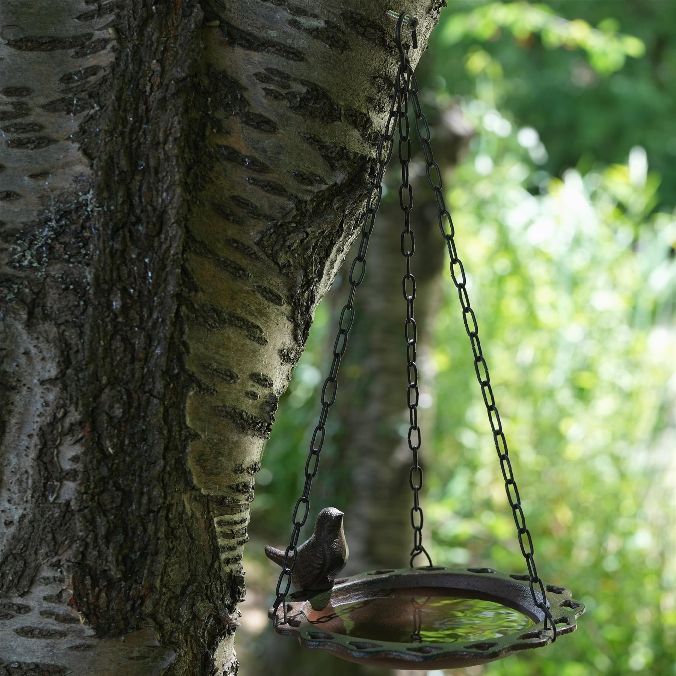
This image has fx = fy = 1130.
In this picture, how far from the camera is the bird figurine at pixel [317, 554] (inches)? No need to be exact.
Roughly 37 inches
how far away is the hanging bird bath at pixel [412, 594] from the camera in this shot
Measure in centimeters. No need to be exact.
Roughly 102 centimeters
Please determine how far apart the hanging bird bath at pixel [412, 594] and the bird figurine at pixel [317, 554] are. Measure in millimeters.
Roughly 131 millimeters
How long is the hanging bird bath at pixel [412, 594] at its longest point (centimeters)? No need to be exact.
Roughly 55 centimeters
